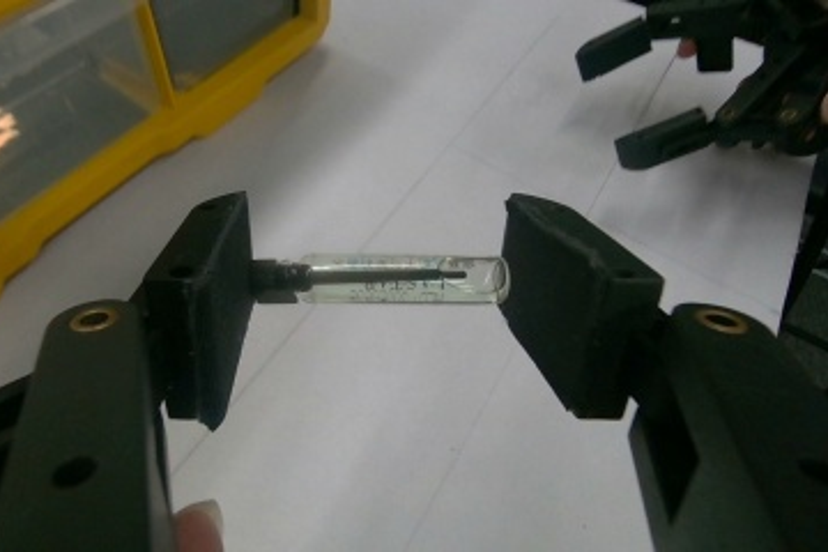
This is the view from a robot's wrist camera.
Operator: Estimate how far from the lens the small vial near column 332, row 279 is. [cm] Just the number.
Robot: 9.2
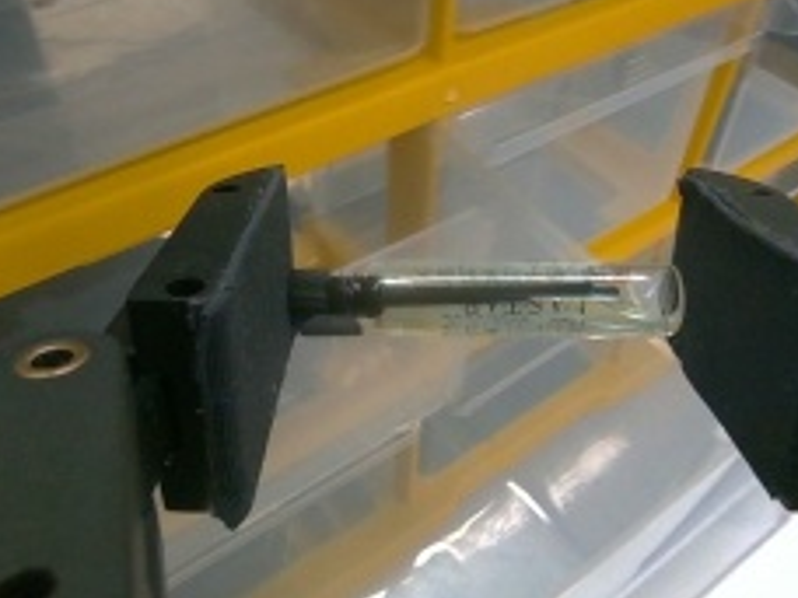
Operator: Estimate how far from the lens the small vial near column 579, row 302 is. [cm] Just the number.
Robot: 9.1
